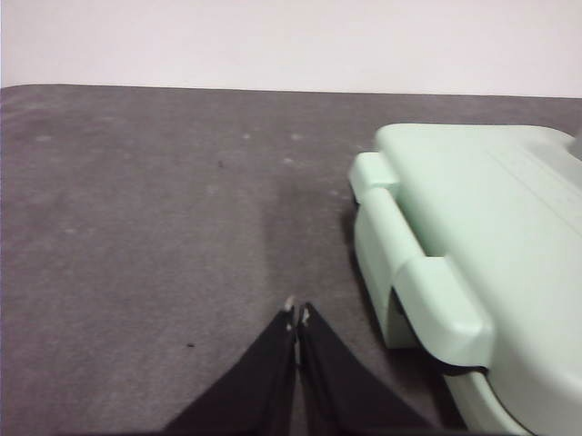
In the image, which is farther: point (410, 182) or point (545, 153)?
point (545, 153)

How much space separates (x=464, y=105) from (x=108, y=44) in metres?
0.561

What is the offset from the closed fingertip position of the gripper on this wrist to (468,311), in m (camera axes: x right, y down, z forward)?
(0.072, 0.010, 0.055)

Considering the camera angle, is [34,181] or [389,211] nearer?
[389,211]

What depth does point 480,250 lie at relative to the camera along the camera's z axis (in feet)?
0.659

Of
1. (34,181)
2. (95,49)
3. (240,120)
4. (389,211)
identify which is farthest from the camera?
(95,49)

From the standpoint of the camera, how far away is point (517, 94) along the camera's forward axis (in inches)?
29.03

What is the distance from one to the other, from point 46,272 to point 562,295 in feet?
1.027

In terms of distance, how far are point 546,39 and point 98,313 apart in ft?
2.535

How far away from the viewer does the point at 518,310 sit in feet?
0.555

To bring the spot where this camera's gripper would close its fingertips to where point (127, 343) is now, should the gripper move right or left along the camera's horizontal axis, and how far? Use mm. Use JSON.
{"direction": "left", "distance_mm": 103}

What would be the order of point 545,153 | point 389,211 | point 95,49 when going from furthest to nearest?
1. point 95,49
2. point 545,153
3. point 389,211

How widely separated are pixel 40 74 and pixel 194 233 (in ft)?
1.575

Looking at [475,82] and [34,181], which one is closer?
[34,181]

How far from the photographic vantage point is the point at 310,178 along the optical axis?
0.437m

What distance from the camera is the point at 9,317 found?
259 mm

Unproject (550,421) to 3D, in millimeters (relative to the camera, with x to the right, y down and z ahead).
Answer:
(90, 73, 147)

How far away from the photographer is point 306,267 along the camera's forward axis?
317 millimetres

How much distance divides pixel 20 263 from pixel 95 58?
441 millimetres

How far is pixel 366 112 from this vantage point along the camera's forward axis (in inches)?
24.54

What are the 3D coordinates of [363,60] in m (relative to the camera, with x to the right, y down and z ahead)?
(0.107, -0.258, 0.675)

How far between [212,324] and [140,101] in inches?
17.83

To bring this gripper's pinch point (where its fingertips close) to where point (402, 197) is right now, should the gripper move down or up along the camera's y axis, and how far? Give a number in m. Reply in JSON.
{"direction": "up", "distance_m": 0.043}

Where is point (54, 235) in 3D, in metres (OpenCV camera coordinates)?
(-0.193, 0.014, 0.329)

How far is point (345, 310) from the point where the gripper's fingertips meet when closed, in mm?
165

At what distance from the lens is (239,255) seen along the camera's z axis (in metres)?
0.323

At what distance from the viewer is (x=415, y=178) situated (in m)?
0.264
